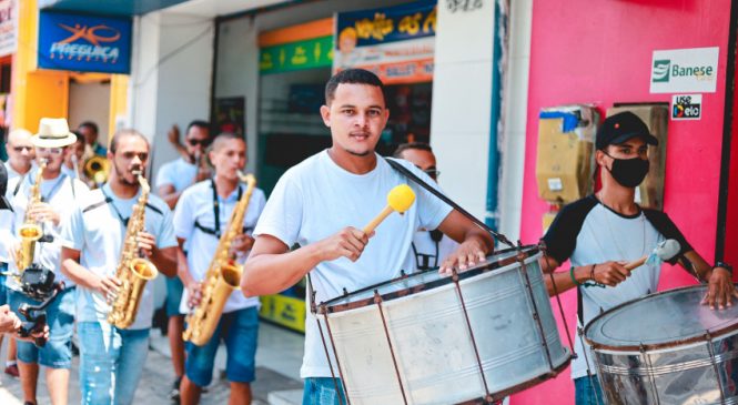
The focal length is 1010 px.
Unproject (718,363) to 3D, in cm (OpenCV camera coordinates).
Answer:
(114, 53, 329)

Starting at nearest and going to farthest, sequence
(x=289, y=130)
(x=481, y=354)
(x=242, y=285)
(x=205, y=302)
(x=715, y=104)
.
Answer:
(x=481, y=354) → (x=242, y=285) → (x=715, y=104) → (x=205, y=302) → (x=289, y=130)

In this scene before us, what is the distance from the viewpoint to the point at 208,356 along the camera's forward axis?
6.74 meters

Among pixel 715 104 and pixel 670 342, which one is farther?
pixel 715 104

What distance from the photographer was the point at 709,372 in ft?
10.8

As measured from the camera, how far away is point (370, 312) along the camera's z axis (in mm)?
2992

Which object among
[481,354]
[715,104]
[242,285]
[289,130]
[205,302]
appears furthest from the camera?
[289,130]

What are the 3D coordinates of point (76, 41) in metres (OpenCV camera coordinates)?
(-3.31, -1.82, 11.36)

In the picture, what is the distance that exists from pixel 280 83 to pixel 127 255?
482 centimetres

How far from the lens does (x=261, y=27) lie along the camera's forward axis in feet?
34.9

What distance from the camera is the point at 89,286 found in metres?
5.76

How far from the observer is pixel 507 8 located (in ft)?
20.5

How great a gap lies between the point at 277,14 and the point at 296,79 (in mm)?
721

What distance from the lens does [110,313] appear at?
5.79 metres

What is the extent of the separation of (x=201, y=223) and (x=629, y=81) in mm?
3167

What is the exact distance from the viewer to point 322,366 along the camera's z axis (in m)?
3.57

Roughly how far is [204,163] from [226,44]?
2065 mm

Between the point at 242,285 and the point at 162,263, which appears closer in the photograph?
the point at 242,285

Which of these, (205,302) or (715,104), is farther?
(205,302)

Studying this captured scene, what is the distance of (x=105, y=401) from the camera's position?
18.6ft

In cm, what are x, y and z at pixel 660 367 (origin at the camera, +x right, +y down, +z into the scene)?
(98, 56, 338)

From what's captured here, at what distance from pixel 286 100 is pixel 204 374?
4336 mm

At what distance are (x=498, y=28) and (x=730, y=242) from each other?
198 centimetres
